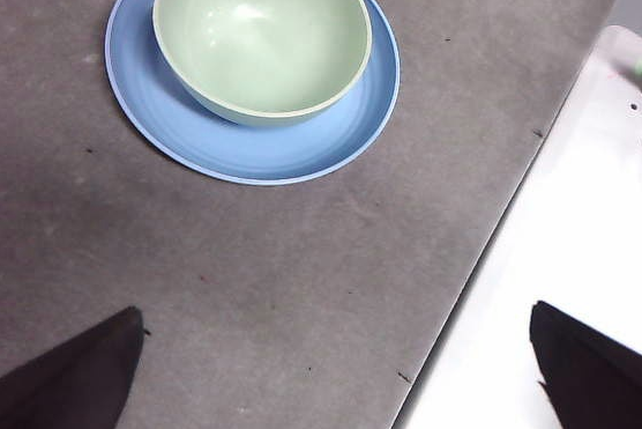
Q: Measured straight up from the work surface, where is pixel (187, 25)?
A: 0.026 meters
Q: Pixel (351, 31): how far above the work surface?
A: 0.040 meters
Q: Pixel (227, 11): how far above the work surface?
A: 0.015 meters
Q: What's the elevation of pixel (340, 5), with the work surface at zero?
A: 0.041 meters
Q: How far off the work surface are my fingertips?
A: 0.212 meters
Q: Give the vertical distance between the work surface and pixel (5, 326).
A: 0.000 meters
